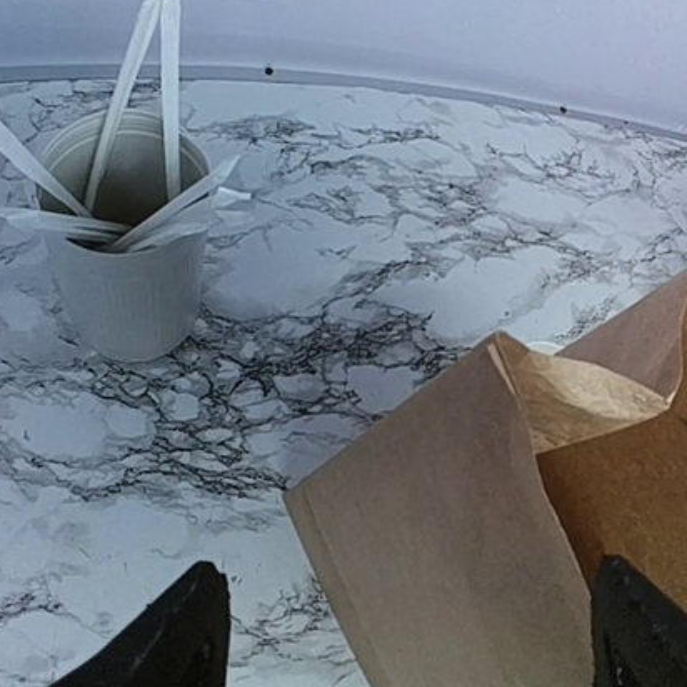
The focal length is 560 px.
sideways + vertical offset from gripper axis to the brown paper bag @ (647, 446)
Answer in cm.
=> Right 9 centimeters, down 4 centimeters
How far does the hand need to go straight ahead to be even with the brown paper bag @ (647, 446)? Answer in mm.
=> 87 millimeters
